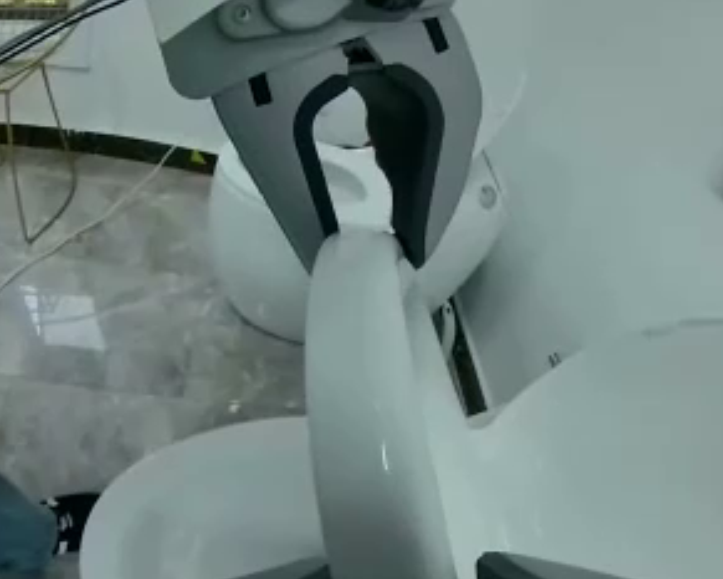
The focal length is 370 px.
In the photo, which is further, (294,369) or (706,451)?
(294,369)

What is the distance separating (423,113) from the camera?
155mm

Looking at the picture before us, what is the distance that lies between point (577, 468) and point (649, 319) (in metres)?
0.41

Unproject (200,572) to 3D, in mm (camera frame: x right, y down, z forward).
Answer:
(-201, 312, 344)

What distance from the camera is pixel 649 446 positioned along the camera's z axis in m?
0.29

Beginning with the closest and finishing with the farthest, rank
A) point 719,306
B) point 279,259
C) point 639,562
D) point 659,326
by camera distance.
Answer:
point 639,562
point 659,326
point 719,306
point 279,259

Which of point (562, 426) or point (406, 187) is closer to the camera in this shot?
point (406, 187)

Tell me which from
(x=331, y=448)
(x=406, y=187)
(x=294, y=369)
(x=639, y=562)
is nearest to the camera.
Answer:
(x=331, y=448)

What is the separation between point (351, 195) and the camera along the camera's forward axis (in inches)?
36.06

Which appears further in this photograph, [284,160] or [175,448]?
[175,448]

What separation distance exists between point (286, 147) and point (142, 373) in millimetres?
891

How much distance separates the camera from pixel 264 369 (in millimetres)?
947

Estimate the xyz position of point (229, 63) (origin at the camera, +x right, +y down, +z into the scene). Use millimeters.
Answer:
(-43, -73, 115)

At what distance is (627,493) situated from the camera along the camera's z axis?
0.29 m

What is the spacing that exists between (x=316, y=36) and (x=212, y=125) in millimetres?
1464

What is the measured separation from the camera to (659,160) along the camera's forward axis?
63.5 cm

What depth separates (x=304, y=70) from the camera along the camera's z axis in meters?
0.12

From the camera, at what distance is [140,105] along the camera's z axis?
1.28m

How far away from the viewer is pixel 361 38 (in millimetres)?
128

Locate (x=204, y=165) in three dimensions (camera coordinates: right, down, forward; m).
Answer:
(-0.609, -0.492, 1.456)

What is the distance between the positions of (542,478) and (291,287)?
0.67 m

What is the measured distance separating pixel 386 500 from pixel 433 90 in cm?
14.7

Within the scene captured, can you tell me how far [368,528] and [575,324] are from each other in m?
0.83
